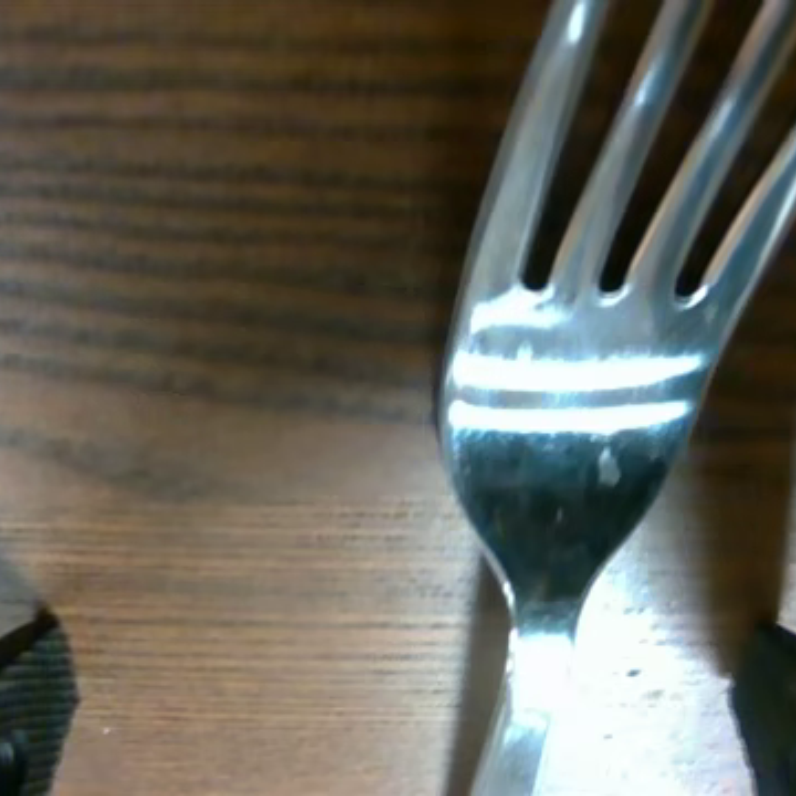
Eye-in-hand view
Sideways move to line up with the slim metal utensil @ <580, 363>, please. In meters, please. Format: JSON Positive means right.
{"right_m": 0.018}
